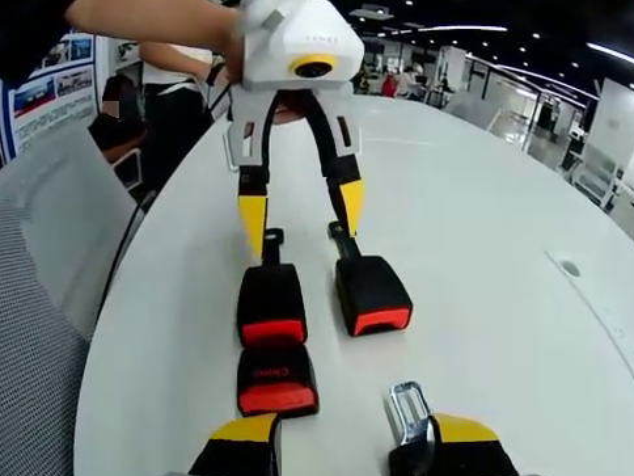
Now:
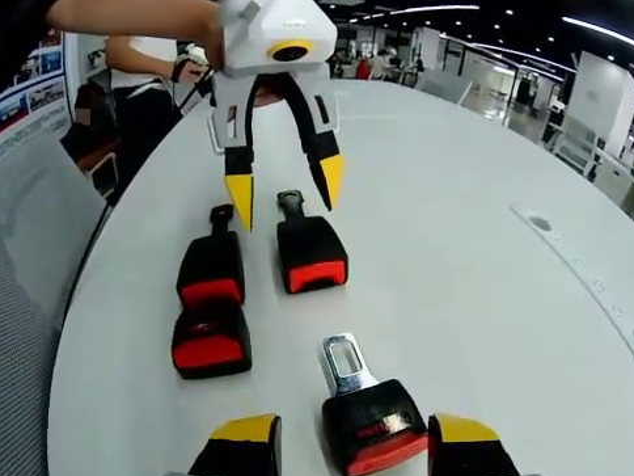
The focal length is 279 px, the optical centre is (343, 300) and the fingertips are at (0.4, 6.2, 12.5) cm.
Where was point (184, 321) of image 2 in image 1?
[248, 362]
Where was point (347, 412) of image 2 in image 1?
[414, 458]
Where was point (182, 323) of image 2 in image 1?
[247, 363]
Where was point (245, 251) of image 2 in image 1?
[303, 286]
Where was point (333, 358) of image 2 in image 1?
[398, 406]
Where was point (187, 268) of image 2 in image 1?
[247, 301]
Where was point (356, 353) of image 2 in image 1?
[420, 401]
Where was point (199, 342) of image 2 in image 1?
[270, 388]
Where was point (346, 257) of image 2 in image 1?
[410, 305]
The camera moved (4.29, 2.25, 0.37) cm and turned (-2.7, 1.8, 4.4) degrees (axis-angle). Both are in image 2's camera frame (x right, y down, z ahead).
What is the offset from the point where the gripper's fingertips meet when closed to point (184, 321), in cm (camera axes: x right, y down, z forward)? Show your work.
Same point in image 1: (248, 362)
Lens distortion: too large to triangulate
Depth by eye ~ 16.1 cm
Right of the camera ~ -10.4 cm
Down from the camera ~ 1.4 cm
From the fingertips = (right, down, depth) - fingertips = (-10.4, 1.4, 16.1) - (0.4, 6.2, 12.5) = (-10.8, -4.8, 3.6) cm
Is that point where the fingertips would close? no
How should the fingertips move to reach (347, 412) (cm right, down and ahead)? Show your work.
Same point in image 1: (414, 458)
Lens distortion: too large to triangulate
Depth by eye ~ 13.6 cm
Right of the camera ~ 0.2 cm
Down from the camera ~ 5.7 cm
From the fingertips = (right, down, depth) - fingertips = (0.2, 5.7, 13.6) - (0.4, 6.2, 12.5) = (-0.2, -0.5, 1.1) cm
Is that point where the fingertips would close? maybe
